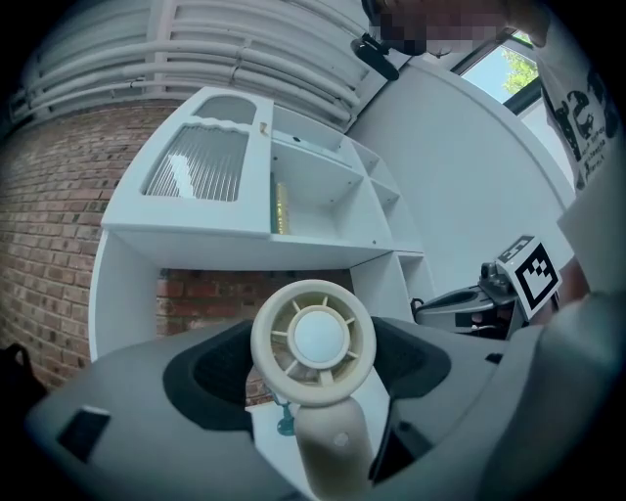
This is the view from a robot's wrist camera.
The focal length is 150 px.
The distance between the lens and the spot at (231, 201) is 24.8 cm.
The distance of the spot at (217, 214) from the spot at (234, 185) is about 8.1 cm.
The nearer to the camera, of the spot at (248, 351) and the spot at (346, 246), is the spot at (248, 351).
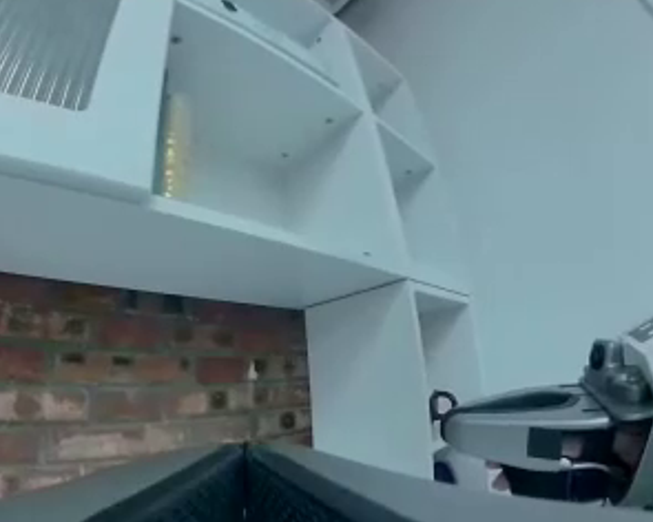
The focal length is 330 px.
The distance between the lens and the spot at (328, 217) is 67.2 cm.
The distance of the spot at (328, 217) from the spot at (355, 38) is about 52.3 cm.
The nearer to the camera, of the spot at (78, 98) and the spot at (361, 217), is the spot at (78, 98).
